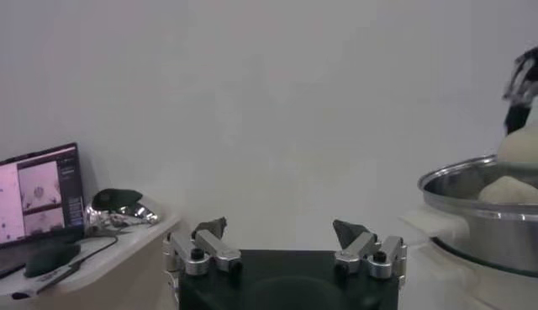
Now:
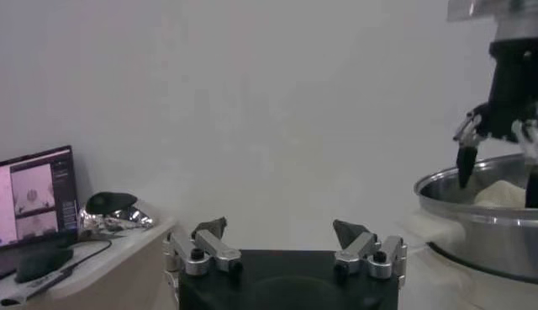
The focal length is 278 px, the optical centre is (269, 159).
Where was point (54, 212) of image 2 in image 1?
[60, 209]
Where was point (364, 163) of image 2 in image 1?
[368, 160]
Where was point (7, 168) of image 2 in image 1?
[14, 165]
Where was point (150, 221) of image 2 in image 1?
[155, 217]
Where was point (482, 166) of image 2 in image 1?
[487, 162]
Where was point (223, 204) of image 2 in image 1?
[225, 201]
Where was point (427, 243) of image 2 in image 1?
[431, 239]
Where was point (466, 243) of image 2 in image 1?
[470, 238]
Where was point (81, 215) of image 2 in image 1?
[88, 211]
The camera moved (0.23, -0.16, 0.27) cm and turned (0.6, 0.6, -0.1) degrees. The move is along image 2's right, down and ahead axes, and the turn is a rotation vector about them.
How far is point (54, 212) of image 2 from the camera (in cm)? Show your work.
In image 1: (60, 209)
Lens distortion: small
Corrected for the turn = (60, 209) rotated by (-0.6, -0.6, 0.1) degrees = (55, 212)
Parallax in x = 55 − 54 = 1 px, too small to triangulate
Depth ≈ 74.9 cm
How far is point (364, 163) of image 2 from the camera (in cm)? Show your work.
In image 1: (368, 160)
Lens distortion: small
Corrected for the turn = (368, 160) rotated by (-0.6, -0.6, 0.1) degrees = (365, 163)
Parallax in x = 365 − 364 = 1 px, too small to triangulate
Depth ≈ 68.9 cm
